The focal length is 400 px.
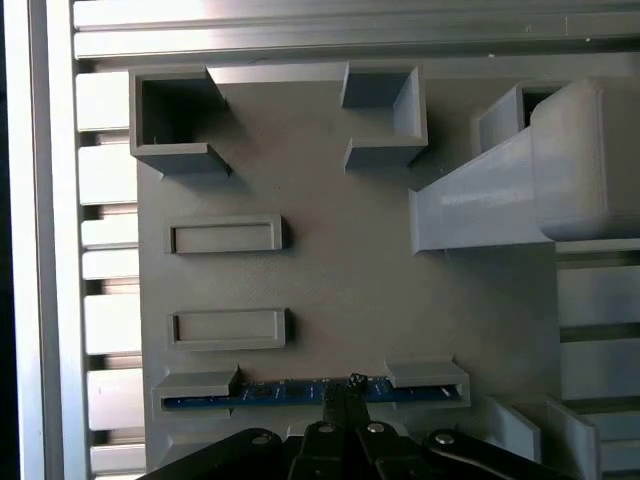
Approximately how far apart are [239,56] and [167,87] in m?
0.054

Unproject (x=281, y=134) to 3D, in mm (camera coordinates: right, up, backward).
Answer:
(-19, 57, -204)

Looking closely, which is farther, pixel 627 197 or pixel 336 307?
pixel 336 307

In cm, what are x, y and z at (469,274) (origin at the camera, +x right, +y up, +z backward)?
(7.8, -1.5, -20.6)

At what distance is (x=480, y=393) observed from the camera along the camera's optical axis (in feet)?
0.671

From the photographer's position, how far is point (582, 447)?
0.563 feet

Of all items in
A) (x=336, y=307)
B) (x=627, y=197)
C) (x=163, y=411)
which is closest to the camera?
(x=627, y=197)

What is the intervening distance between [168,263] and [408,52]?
170mm

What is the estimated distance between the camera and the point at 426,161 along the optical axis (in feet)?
0.674

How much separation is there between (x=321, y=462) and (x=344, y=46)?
0.200 meters

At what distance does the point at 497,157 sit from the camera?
109mm

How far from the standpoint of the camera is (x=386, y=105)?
0.665 feet

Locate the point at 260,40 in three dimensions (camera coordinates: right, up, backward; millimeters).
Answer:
(-31, 110, -212)

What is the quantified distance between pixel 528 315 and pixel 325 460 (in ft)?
0.519

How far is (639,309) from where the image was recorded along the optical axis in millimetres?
214

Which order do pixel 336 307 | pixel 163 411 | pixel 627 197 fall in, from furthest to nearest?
pixel 336 307
pixel 163 411
pixel 627 197

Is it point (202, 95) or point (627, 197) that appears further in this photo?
point (202, 95)

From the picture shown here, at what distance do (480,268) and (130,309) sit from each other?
0.184 meters

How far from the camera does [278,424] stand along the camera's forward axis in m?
0.202

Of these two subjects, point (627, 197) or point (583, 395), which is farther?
point (583, 395)

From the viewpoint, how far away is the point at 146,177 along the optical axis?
8.00 inches

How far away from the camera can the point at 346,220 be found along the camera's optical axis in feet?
0.668
